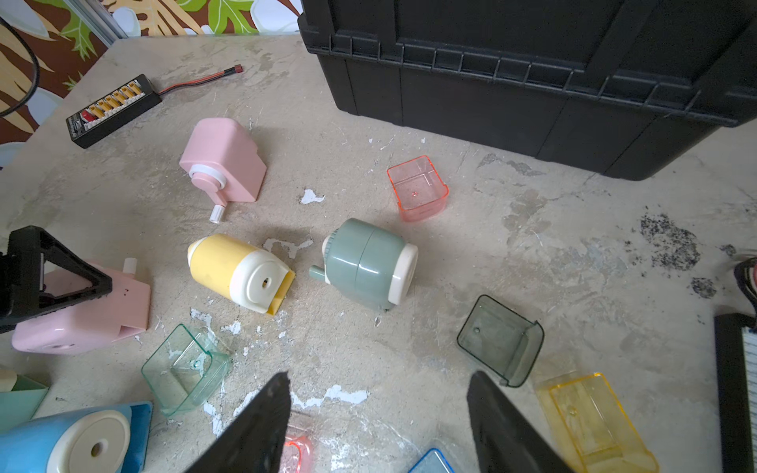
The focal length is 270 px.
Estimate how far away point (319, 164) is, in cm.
36.1
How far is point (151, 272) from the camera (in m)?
0.33
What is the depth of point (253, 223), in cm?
33.6
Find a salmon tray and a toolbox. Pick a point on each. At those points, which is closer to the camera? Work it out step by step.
Salmon tray: at (418, 188), depth ≈ 32.3 cm
Toolbox: at (532, 61), depth ≈ 22.6 cm
Compare the depths: 22.6 < 32.3
Answer: toolbox
